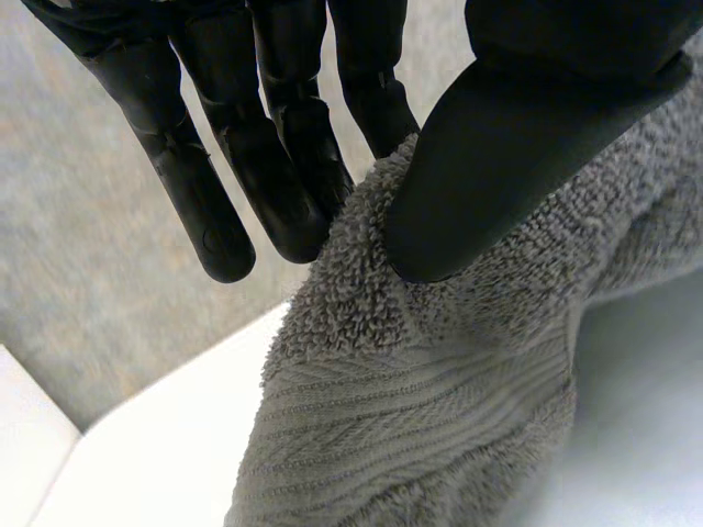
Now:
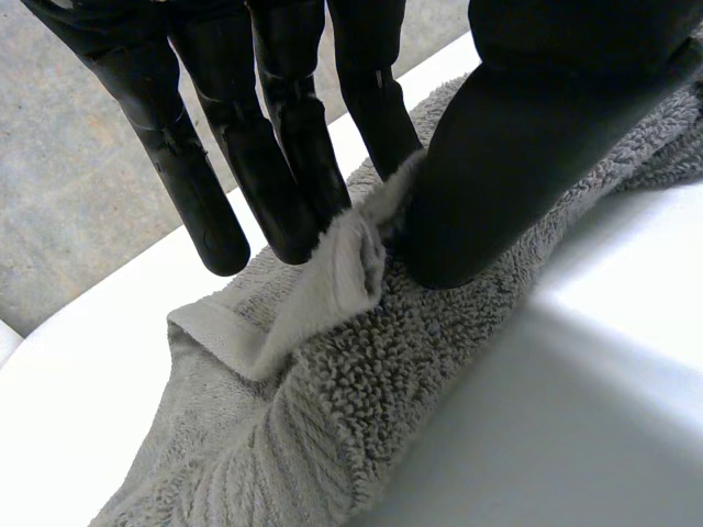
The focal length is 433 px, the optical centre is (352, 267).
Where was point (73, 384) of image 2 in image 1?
[144, 498]
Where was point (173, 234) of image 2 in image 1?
[220, 347]
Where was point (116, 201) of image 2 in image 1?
[176, 316]
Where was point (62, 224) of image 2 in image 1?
[128, 334]
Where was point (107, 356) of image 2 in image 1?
[174, 474]
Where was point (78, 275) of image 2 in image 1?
[135, 378]
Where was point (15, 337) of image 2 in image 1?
[75, 433]
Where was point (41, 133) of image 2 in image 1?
[124, 261]
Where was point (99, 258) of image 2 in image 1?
[155, 364]
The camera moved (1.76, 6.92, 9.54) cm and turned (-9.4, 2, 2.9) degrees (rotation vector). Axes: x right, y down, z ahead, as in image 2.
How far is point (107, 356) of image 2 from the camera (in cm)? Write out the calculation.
In image 1: (174, 474)
Lens distortion: small
Without the rotation = (174, 474) rotated by (9.4, -2, -2.9) degrees = (176, 403)
Disparity in x = 176 - 107 = 69 px
Pixels from centre = 176 - 352 = -176 px
Depth = (focal length * move right - pixels from centre * move ahead) / disparity = (433 * 1.76 - (-176) * 9.54) / 69 = (762.08 - (-1679.04)) / 69 = 2441.12 / 69 = 35.4 cm
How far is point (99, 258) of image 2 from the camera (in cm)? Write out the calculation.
In image 1: (155, 364)
Lens distortion: small
Without the rotation = (155, 364) rotated by (9.4, -2, -2.9) degrees = (145, 302)
Disparity in x = 145 - 99 = 46 px
Pixels from centre = 145 - 352 = -207 px
Depth = (focal length * move right - pixels from centre * move ahead) / disparity = (433 * 1.76 - (-207) * 9.54) / 46 = (762.08 - (-1974.78)) / 46 = 2736.86 / 46 = 59.5 cm
